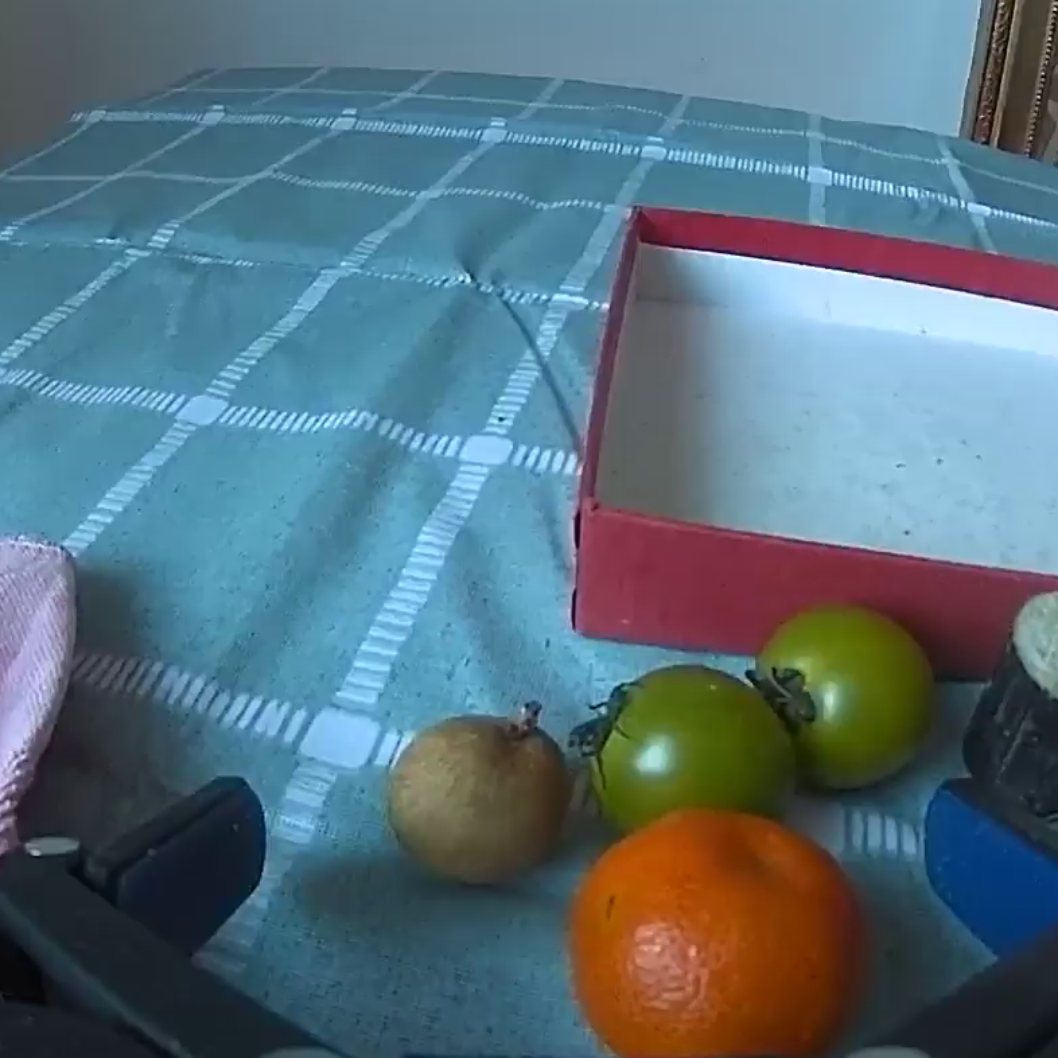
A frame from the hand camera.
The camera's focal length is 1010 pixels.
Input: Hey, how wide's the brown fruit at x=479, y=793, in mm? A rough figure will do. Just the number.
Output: 31
